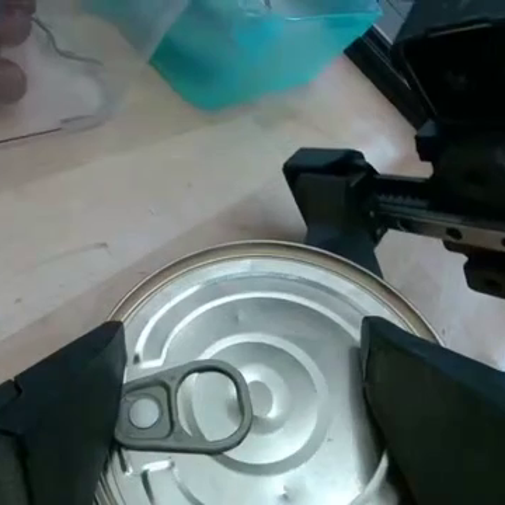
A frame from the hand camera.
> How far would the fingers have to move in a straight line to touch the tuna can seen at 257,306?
about 0.010 meters
